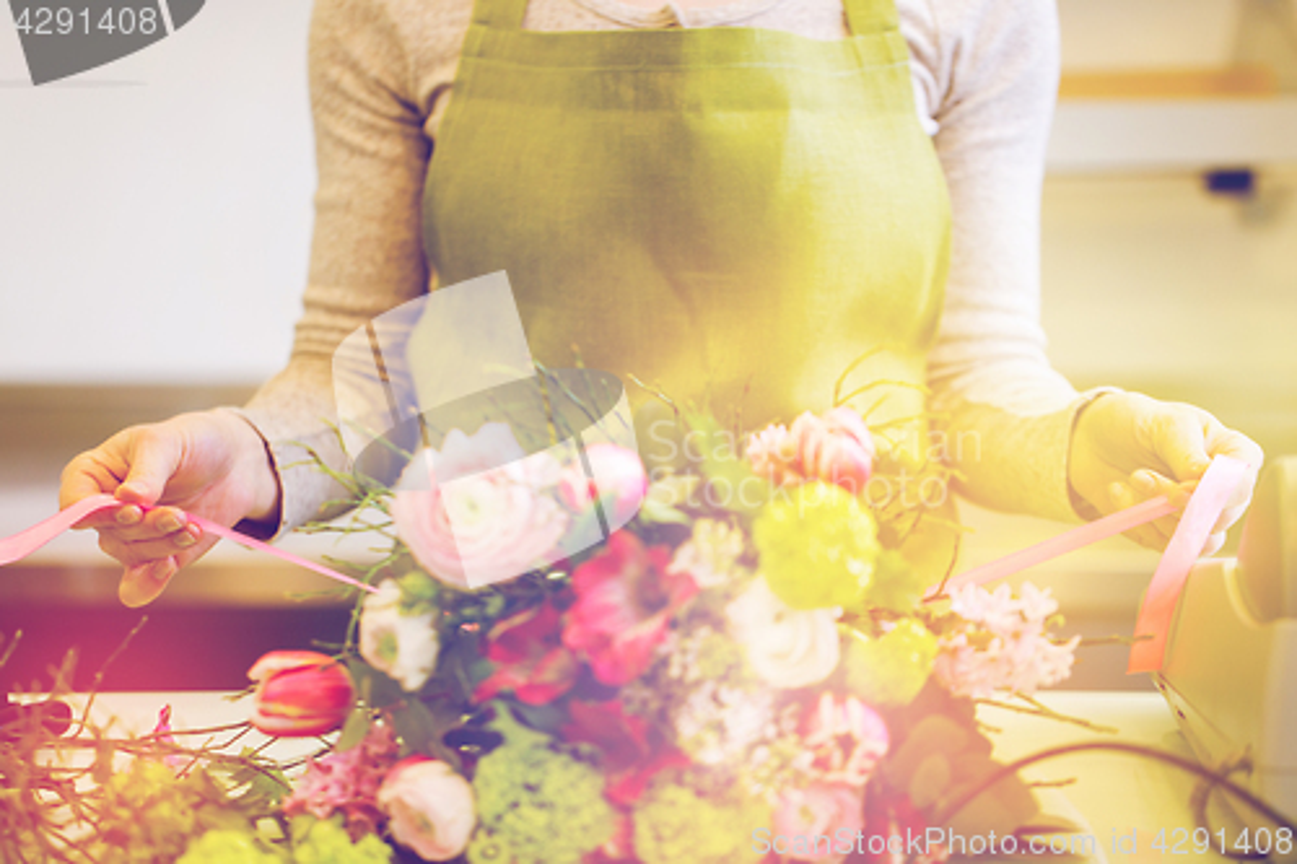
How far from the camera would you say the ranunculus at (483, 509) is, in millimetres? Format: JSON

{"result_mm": 462}

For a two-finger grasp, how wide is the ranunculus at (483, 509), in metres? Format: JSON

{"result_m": 0.080}

